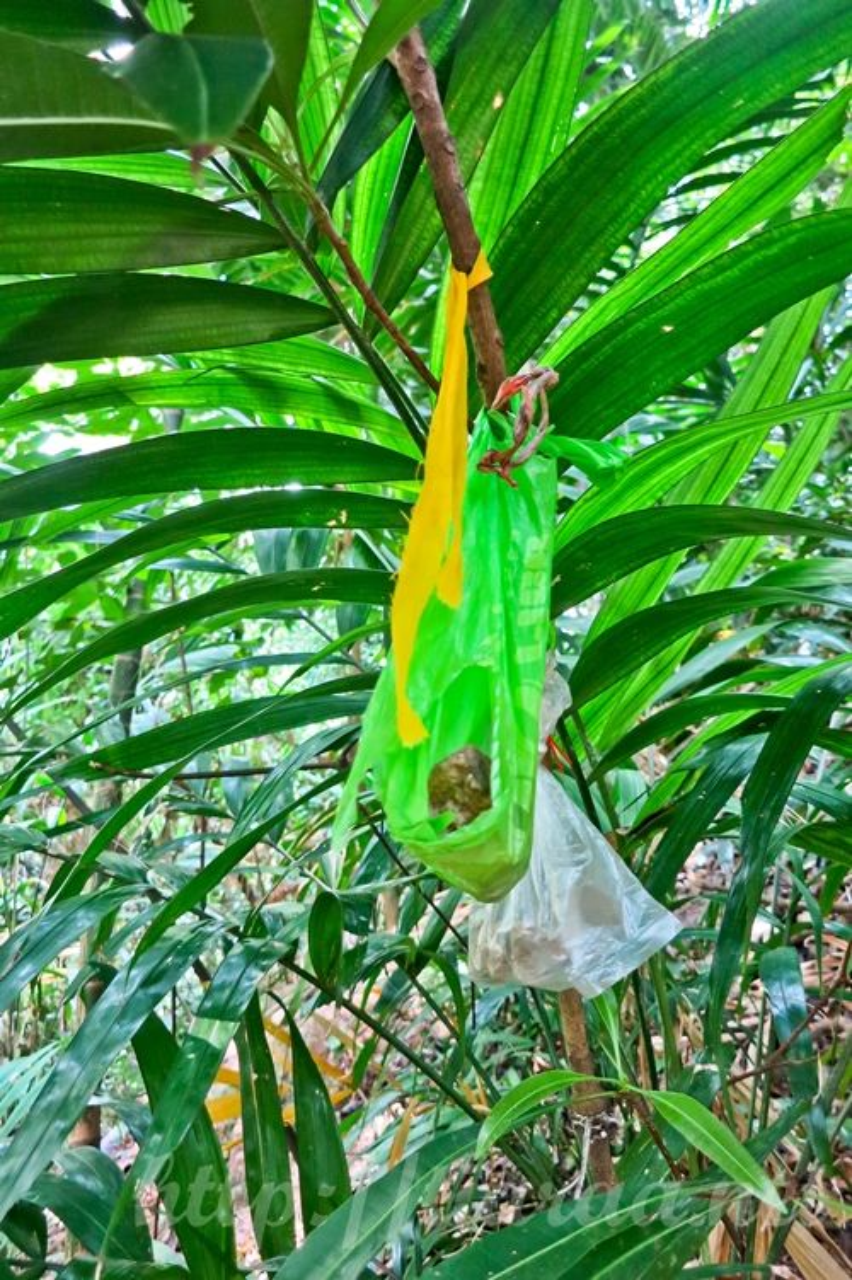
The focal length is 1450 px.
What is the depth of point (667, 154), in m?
0.94
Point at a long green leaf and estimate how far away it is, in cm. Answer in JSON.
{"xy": [225, 604], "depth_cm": 112.9}
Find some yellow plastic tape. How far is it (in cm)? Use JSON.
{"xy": [435, 505], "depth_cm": 79.2}
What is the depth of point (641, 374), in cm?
99.6
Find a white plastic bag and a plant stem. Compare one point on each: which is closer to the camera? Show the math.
White plastic bag: pixel (568, 900), depth ≈ 103.4 cm
Plant stem: pixel (450, 201), depth ≈ 89.7 cm
Comparison: 89.7 < 103.4
Closer: plant stem
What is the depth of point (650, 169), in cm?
94.4
